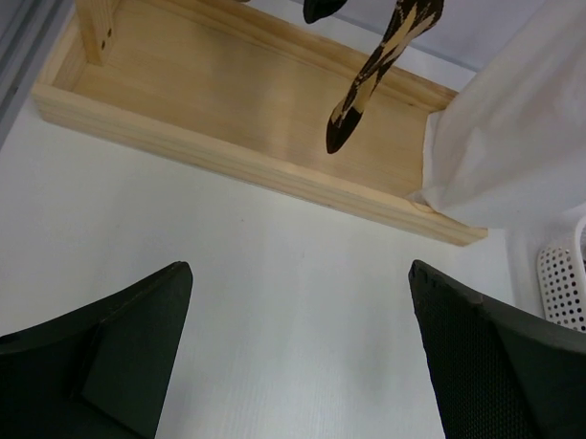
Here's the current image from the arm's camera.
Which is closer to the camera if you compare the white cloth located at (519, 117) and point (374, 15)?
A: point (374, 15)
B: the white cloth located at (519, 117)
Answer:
B
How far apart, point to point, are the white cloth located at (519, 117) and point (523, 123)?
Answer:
14 millimetres.
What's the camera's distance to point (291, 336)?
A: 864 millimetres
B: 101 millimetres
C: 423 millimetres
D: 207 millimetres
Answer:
C
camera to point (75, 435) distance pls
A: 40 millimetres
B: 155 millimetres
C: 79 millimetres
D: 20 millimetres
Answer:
C
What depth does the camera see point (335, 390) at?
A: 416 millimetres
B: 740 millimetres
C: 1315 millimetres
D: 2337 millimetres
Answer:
A
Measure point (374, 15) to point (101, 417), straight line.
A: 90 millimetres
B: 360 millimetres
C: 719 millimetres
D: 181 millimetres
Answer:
C
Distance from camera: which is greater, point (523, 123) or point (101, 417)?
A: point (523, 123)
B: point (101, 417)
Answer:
A
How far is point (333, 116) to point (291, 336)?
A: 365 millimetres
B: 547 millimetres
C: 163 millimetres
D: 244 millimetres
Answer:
D
